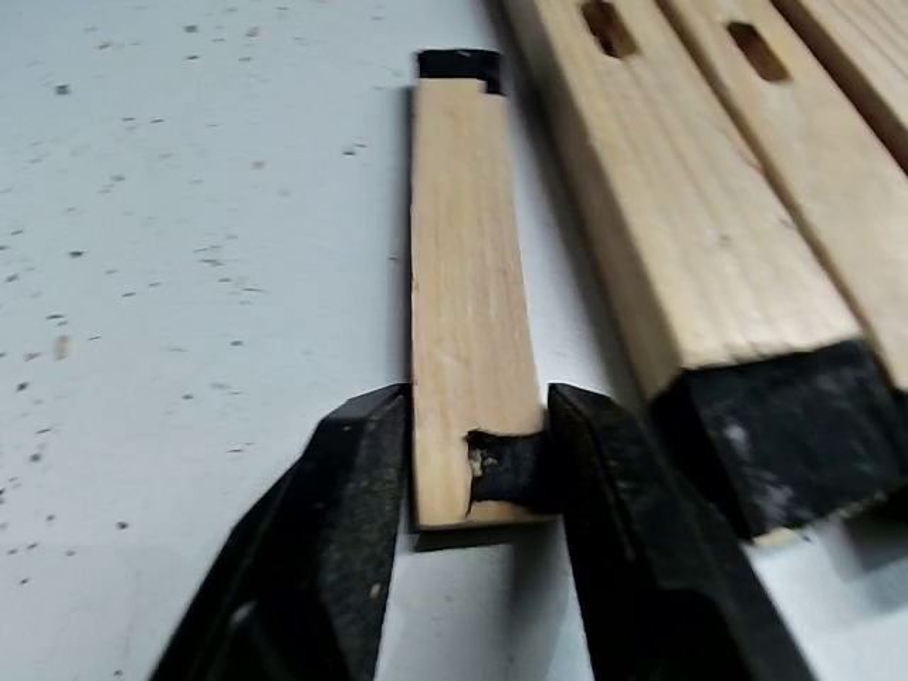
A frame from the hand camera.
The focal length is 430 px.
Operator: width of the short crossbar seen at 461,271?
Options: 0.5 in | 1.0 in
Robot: 1.0 in
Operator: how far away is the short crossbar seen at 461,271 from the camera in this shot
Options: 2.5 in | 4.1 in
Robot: 4.1 in
